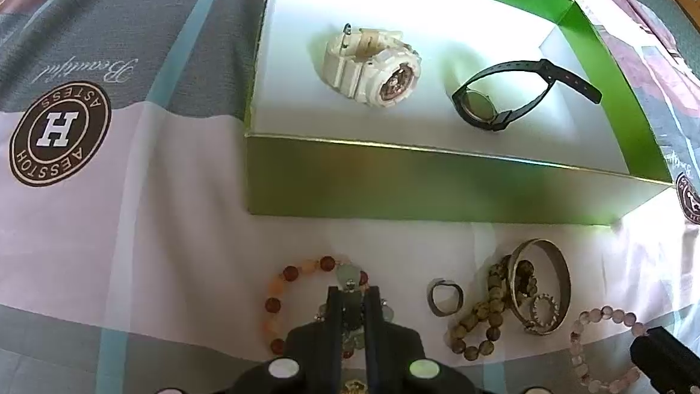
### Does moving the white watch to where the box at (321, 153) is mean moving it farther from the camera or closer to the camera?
closer

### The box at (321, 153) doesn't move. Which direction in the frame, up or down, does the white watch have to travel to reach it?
down

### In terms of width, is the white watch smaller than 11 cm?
yes

